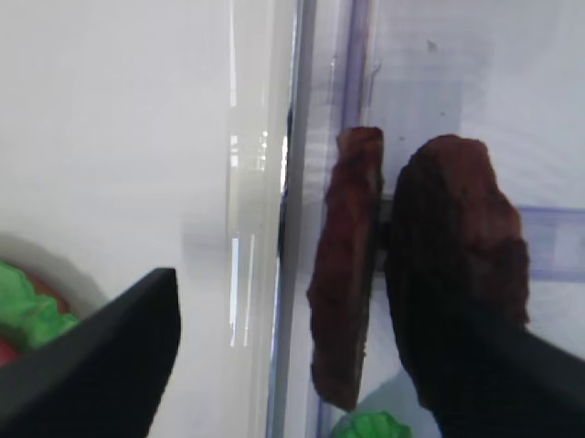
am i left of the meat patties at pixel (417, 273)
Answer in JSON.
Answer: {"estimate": true}
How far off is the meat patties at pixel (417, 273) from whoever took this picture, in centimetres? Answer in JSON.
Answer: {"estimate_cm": 11.5}
